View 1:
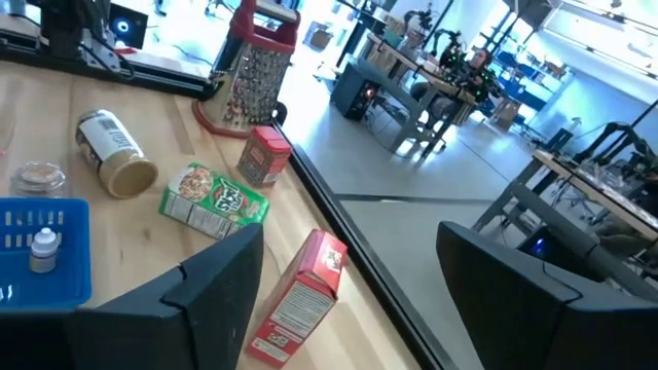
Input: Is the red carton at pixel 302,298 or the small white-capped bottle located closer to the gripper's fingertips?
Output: the red carton
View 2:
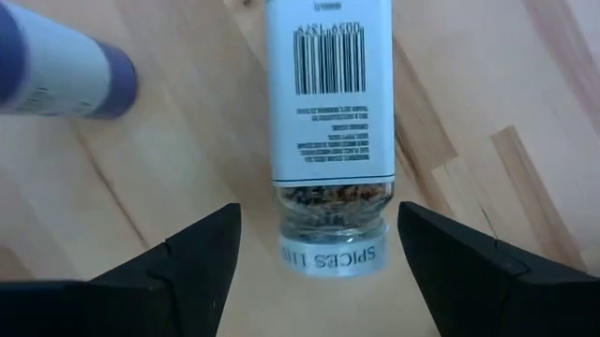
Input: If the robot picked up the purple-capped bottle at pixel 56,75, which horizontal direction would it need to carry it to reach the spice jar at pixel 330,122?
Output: right
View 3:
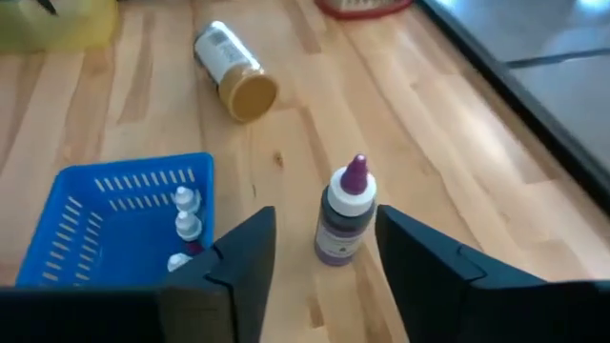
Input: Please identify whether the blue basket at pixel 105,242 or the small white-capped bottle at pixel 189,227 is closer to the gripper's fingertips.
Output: the small white-capped bottle
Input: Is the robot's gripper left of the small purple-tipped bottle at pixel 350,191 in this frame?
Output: yes
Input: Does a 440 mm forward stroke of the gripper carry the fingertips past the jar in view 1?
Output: yes
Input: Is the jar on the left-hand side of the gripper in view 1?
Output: yes
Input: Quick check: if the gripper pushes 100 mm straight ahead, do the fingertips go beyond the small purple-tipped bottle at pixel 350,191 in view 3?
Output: yes
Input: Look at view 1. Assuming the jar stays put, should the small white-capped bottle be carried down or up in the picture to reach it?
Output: up
